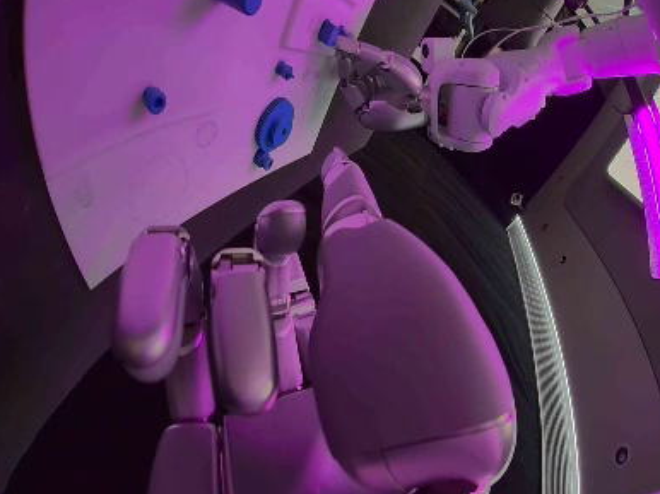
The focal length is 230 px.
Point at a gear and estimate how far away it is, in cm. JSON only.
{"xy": [277, 120], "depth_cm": 25.6}
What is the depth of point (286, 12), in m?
0.172
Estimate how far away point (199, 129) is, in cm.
17.6
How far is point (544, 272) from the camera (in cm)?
170.3
